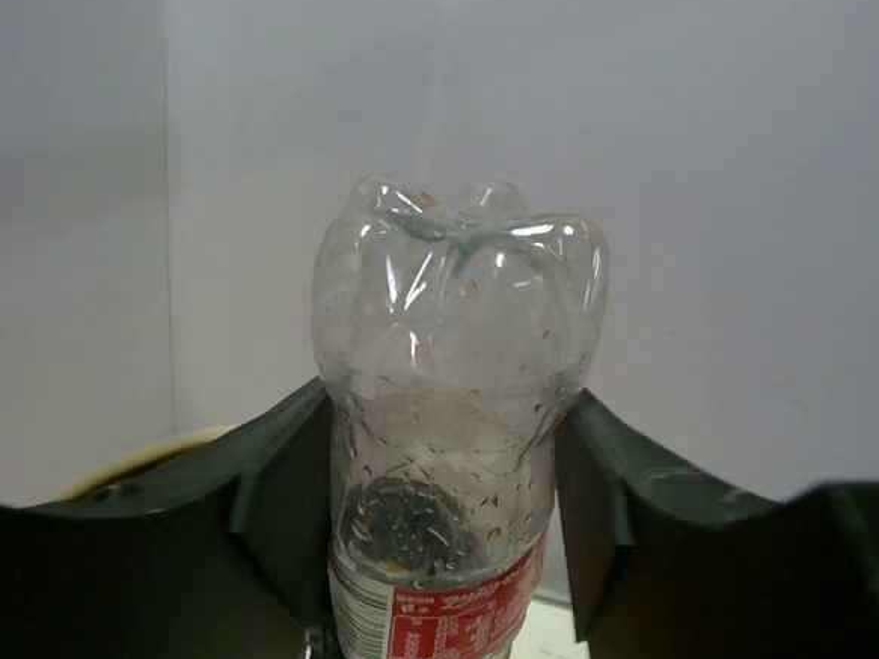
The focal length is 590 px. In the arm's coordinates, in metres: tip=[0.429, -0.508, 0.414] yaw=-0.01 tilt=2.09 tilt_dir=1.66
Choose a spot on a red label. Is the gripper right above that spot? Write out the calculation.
Red label: at (444, 631)
Spot straight below the gripper: (449, 387)
Gap right in the picture: about 0.006 m
Gap up in the picture: about -0.039 m
Picture right, in the arm's axes = (cos(yaw), sin(yaw)) = (cos(-0.01), sin(-0.01)) = (1.000, -0.010)
Picture up, in the arm's axes = (-sin(yaw), cos(yaw)) = (0.010, 1.000)
Move = gap right * picture right + gap up * picture up = 0.006 * (1.000, -0.010) + (-0.039) * (0.010, 1.000) = (0.006, -0.039) m
Goal = tip + move = (0.429, -0.508) + (0.006, -0.039) = (0.435, -0.547) m
Length of the move = sqrt(0.006^2 + (-0.039)^2) = 0.039 m
Lined up (within 0.02 m)? 0.039 >= 0.02, so no
